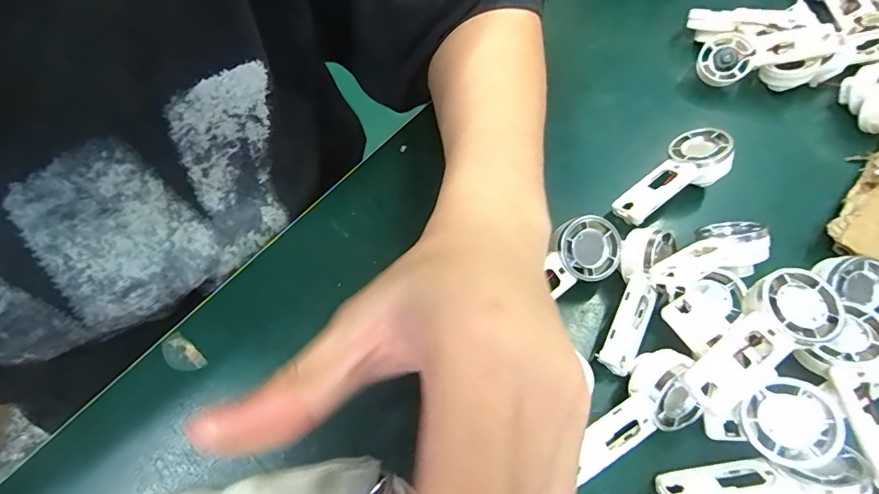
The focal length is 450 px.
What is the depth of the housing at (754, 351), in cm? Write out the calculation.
Edge pixels: (685, 387), (830, 285)
True size: about 8.9 cm
Size in the image = sqrt((830 - 685)^2 + (387 - 285)^2) = 177 px
Depth = focal length * true size / size in the image = 450 * 8.9 / 177 = 22.6 cm
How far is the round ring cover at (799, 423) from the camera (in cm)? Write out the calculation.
Edge pixels: (740, 423), (845, 423)
True size: about 4.9 cm
Size in the image = 845 - 740 = 105 px
Depth = focal length * true size / size in the image = 450 * 4.9 / 105 = 21.0 cm
